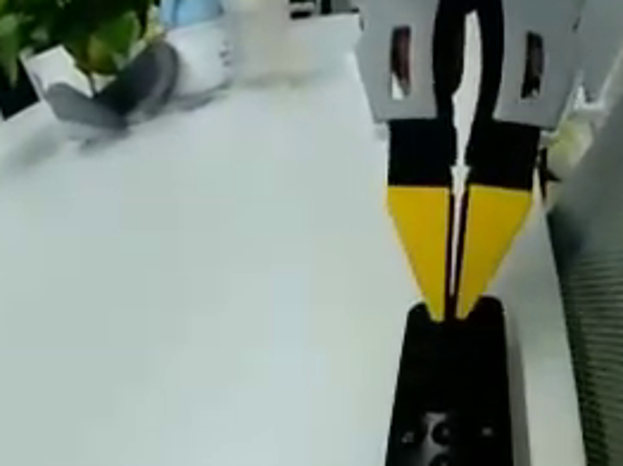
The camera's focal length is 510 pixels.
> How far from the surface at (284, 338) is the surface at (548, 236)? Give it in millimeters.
roughly 140mm
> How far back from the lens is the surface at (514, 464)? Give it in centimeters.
About 13.1cm from the camera.
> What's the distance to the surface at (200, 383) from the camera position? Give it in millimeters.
The surface at (200, 383) sits about 195mm away.
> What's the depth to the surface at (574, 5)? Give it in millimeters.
Roughly 145mm.
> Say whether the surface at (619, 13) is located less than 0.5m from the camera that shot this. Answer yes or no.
no
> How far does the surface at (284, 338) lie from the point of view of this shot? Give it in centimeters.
21.0cm or so.
